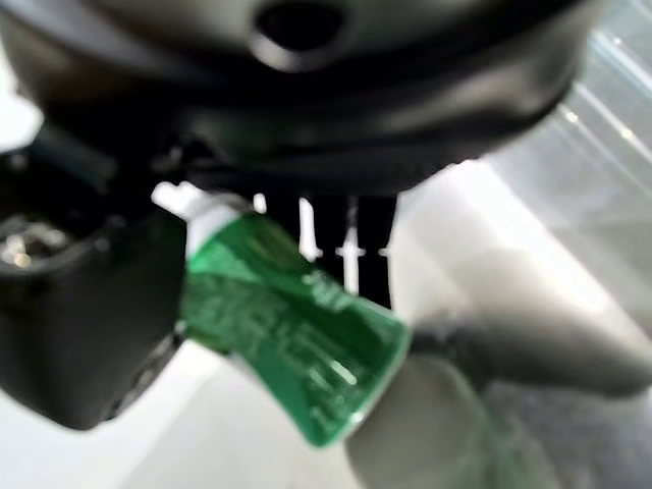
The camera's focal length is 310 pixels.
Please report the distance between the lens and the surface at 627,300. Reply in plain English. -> The camera depth at the surface at 627,300 is 14.1 cm.
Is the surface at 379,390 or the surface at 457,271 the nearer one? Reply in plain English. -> Of the surface at 379,390 and the surface at 457,271, the lower depth value goes to the surface at 379,390.
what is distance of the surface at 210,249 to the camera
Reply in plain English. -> The distance between the lens and the surface at 210,249 is 8.4 cm.
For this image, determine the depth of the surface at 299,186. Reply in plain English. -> From the viewpoint of this photo, the surface at 299,186 is 6.7 cm away.
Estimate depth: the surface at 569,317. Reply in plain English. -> The camera is separated from the surface at 569,317 by 14.6 cm.
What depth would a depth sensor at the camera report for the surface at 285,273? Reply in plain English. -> The surface at 285,273 has a depth from the camera of 8.4 cm.
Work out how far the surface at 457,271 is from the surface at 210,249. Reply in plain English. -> A string stretched from the surface at 457,271 to the surface at 210,249 would measure 12.6 cm.
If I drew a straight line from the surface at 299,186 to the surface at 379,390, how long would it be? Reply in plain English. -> The surface at 379,390 lies at a distance from the surface at 299,186 of about 5.6 cm.
